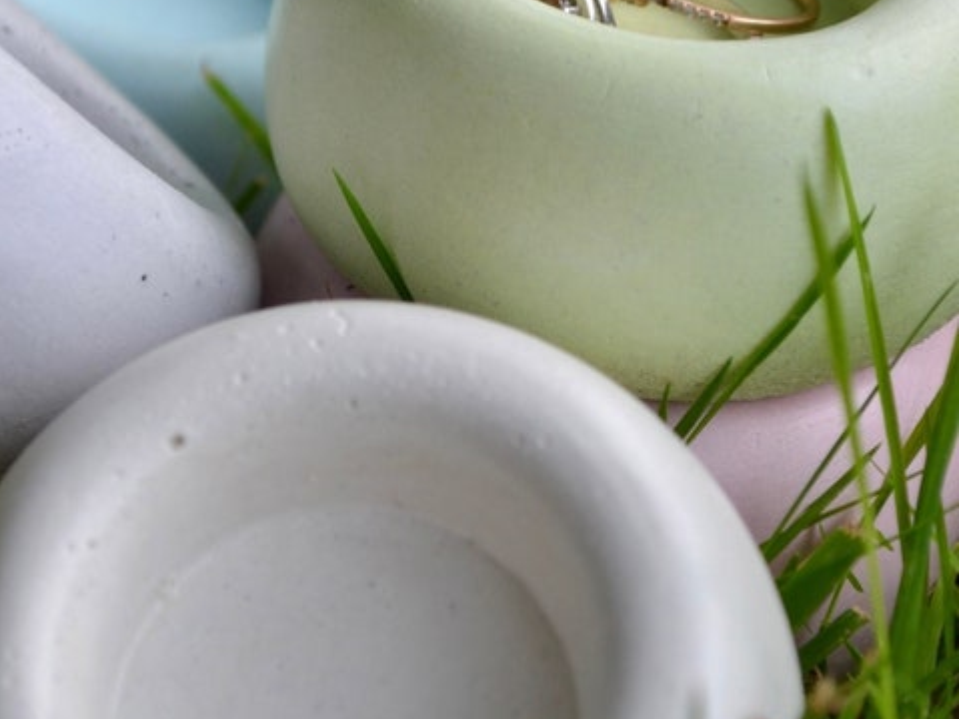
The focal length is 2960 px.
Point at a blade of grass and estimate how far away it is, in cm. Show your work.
Location: (873, 327)
Opposite edges: (829, 115), (905, 527)
Apparent size = √((905 - 829)² + (527 - 115)²) = 419 px
Physical size ≈ 3.4 cm
Distance from the camera = focal length · physical size / apparent size = 2960 · 3.4 / 419 = 24.0 cm
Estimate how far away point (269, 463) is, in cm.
23.6
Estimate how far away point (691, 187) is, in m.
0.241
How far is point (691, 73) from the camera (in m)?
0.241
